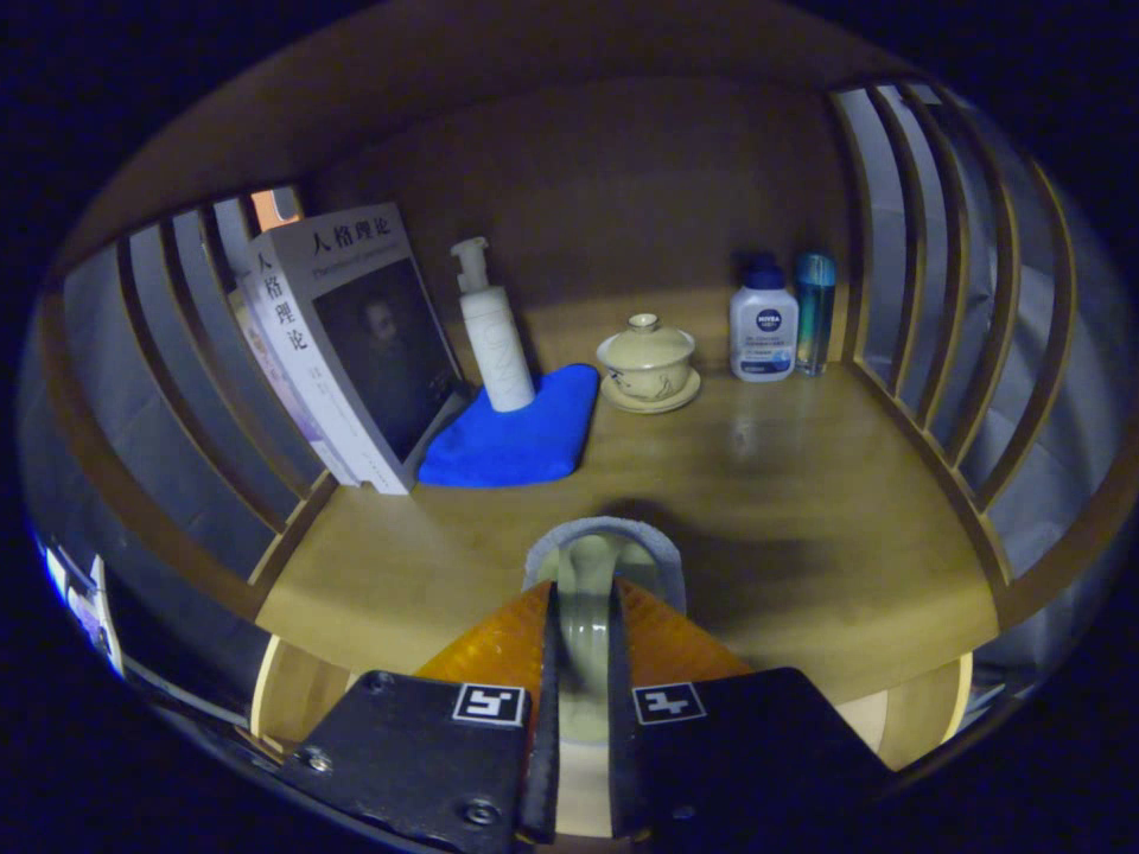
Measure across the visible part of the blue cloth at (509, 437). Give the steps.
True size: about 14.9 cm
Edge pixels: (423, 462), (590, 414)
Size in the image = sqrt((590 - 423)^2 + (462 - 414)^2) = 174 px
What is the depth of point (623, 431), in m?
0.328
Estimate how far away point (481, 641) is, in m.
0.095
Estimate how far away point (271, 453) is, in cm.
25.7
